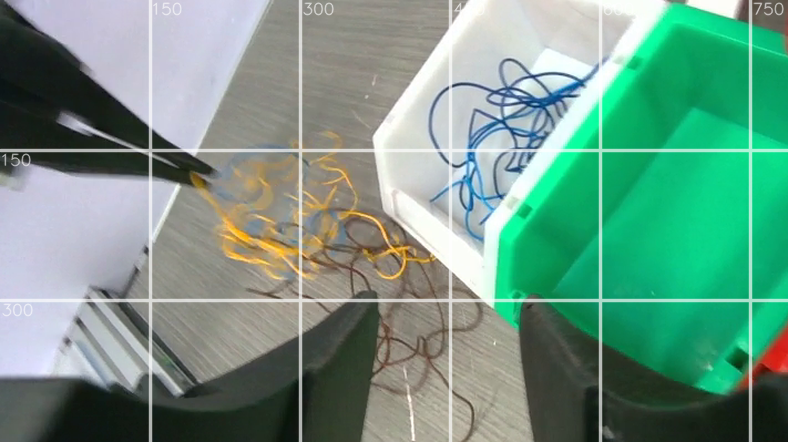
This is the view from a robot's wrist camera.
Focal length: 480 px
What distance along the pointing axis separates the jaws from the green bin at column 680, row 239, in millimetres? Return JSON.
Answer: {"estimate_mm": 93}
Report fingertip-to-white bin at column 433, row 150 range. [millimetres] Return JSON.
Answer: {"estimate_mm": 207}
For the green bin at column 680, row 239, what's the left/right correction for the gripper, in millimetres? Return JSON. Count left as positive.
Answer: {"left_mm": -130}
